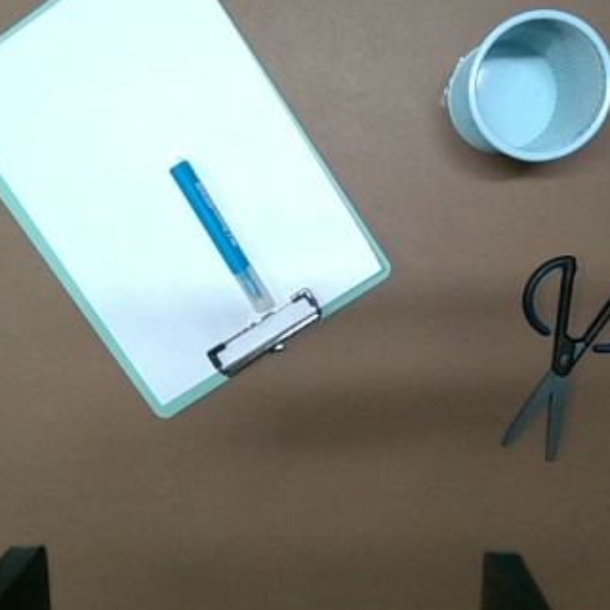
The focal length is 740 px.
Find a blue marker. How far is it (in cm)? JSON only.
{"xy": [208, 214], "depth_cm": 55.0}
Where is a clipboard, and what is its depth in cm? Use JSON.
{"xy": [128, 79], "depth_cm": 54.9}
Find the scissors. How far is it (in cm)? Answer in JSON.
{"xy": [569, 347], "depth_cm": 57.2}
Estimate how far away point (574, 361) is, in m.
0.574
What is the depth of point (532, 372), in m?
0.580
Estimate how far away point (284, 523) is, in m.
0.608
